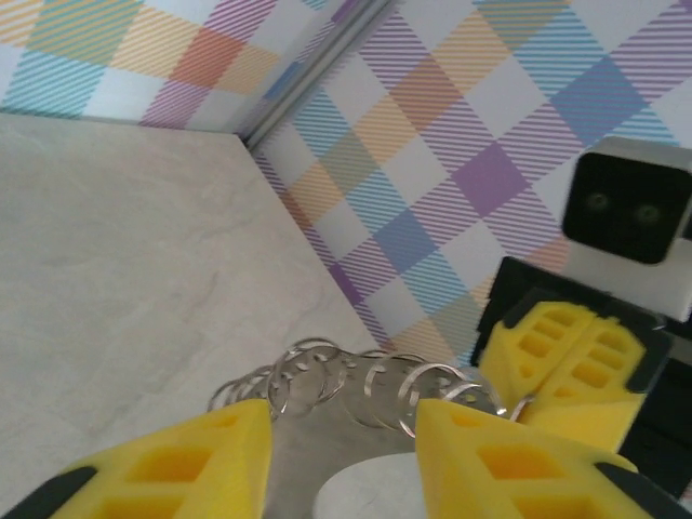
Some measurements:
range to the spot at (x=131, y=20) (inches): 17.9
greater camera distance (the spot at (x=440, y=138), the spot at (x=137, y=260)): spot at (x=440, y=138)
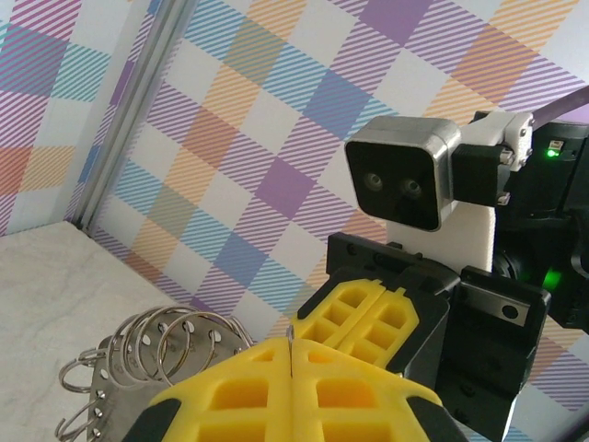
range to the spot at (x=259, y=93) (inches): 25.7
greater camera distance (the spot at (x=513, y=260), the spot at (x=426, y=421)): spot at (x=513, y=260)
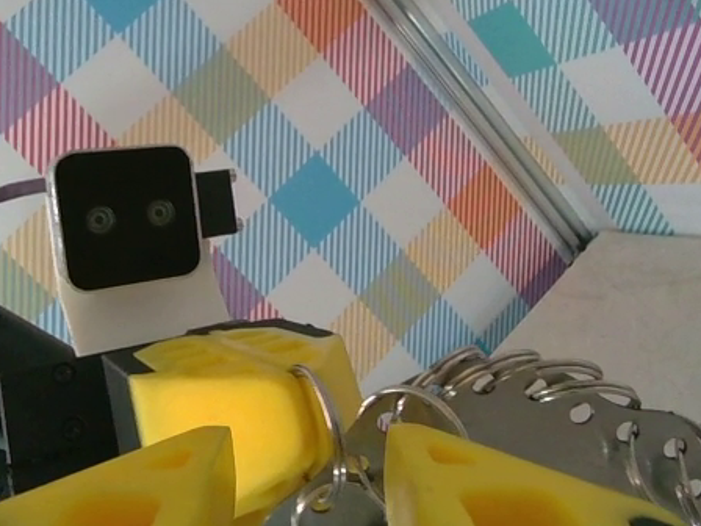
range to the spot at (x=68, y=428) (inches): 6.5
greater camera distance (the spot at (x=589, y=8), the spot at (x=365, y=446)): spot at (x=589, y=8)
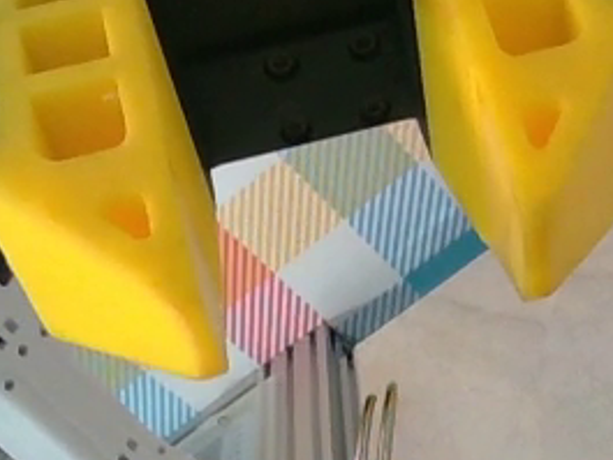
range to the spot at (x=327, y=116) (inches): 6.9
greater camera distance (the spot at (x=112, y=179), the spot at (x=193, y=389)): spot at (x=193, y=389)
